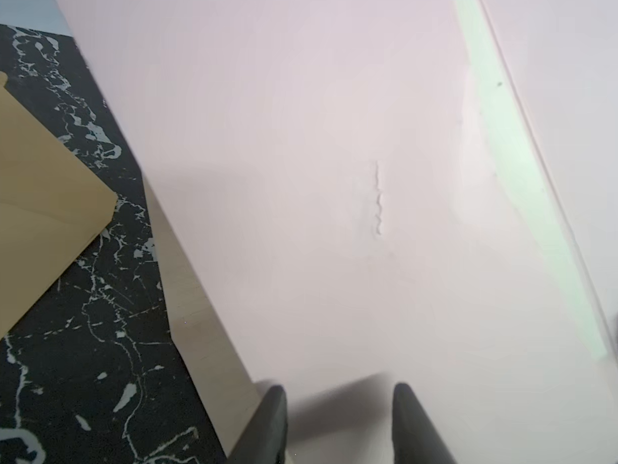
Query: How far left or right of the fingertips is the pink envelope located at x=365, y=155?
Result: Right by 6 millimetres.
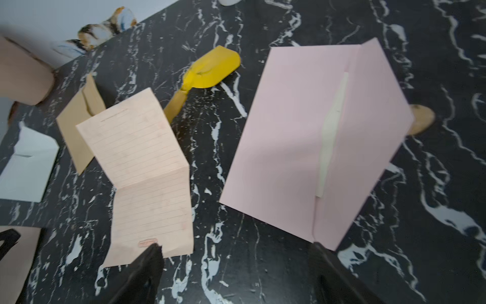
Query: How far left or right of the fingertips is the pink envelope located at x=301, y=136?
Result: Right by 75 millimetres.
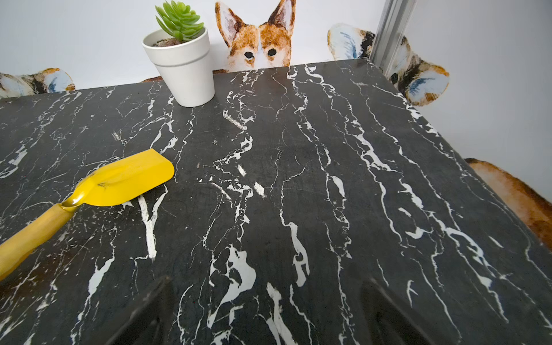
Query: How far left or right of the fingertips is the yellow scoop located at x=125, y=179?
Result: Left by 150 millimetres.
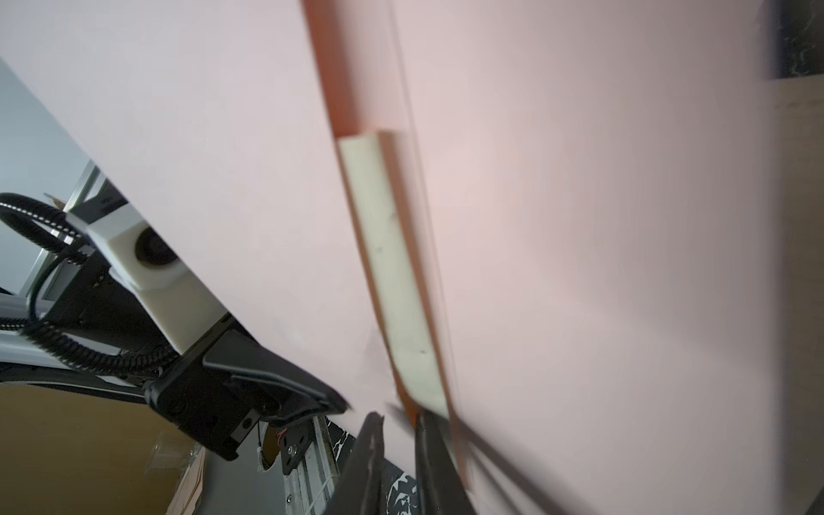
Query: How far left or right of the fingertips is the cream letter paper located at x=392, y=268?
Result: Left by 2 millimetres.
